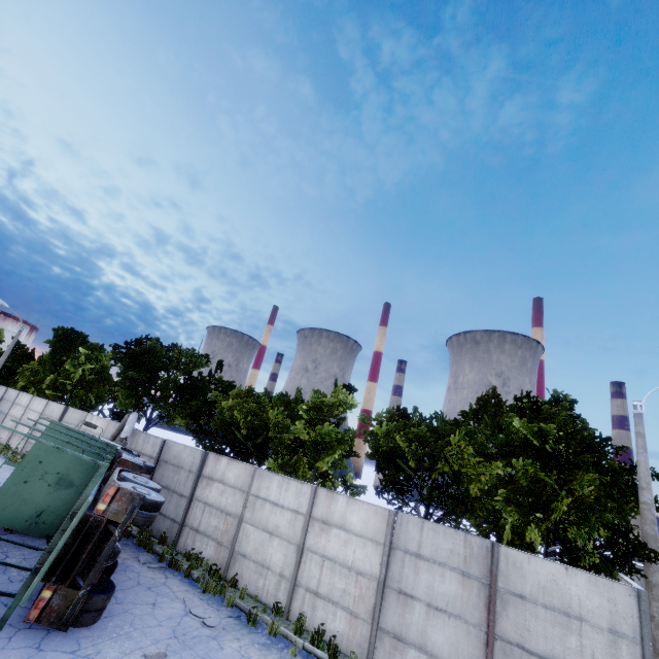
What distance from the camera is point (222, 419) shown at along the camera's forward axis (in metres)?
16.7

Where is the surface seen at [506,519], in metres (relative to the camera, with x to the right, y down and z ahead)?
(6.27, 6.75, 11.70)

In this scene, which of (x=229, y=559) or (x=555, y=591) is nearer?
(x=555, y=591)

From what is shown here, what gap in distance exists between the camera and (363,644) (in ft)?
28.8

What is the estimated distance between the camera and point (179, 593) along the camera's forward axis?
9.86m

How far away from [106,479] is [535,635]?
40.7 feet

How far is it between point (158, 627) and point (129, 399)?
1696 centimetres

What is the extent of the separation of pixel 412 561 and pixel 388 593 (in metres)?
1.06

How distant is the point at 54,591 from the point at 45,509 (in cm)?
549

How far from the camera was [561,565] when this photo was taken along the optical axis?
300 inches

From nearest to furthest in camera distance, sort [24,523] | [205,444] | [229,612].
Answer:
[229,612] → [24,523] → [205,444]

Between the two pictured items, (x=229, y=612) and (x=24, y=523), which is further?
(x=24, y=523)

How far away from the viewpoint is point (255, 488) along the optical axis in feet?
40.3

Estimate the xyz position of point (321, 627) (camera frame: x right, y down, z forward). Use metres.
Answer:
(-0.22, 8.51, 9.41)

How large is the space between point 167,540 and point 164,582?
3384 mm

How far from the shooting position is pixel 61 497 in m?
11.4

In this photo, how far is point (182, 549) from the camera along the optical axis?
12.8 m

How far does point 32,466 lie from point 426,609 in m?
13.1

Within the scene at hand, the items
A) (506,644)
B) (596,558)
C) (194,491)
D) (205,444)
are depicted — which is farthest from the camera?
(205,444)

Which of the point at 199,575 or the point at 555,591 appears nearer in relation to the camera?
the point at 555,591

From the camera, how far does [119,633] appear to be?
7.48 metres

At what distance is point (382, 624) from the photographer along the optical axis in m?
8.82

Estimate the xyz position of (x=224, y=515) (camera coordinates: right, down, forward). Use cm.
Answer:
(-397, 706, 1252)
